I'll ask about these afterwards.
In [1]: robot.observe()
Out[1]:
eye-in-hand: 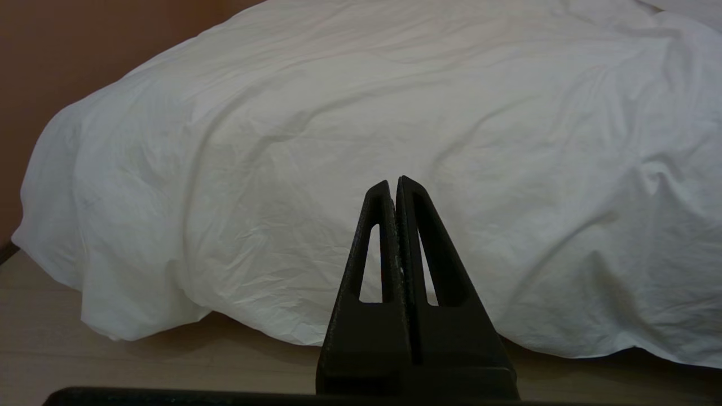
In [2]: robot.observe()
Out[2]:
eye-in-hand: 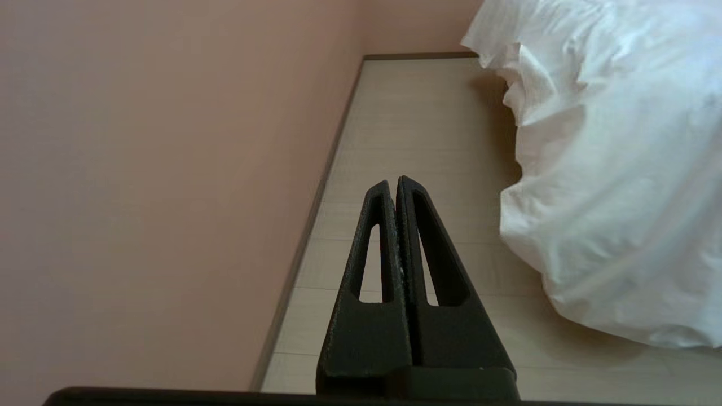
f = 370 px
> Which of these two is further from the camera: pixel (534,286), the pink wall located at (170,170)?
pixel (534,286)
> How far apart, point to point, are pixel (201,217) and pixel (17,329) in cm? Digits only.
28.3
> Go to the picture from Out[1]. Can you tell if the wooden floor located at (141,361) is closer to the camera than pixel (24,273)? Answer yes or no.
Yes.
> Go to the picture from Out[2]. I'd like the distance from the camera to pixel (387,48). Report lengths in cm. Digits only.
267.6
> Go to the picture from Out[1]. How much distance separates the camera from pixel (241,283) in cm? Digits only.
60.1
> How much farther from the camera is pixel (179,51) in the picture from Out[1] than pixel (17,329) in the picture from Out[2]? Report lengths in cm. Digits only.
52.3
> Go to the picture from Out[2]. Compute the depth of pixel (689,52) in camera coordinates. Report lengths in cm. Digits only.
59.0
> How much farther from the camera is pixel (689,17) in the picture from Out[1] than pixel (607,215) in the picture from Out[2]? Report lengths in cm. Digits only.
10.3
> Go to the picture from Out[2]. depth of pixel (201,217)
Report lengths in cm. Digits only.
56.4
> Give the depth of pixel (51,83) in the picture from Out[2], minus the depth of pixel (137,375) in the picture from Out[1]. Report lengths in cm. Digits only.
-50.9
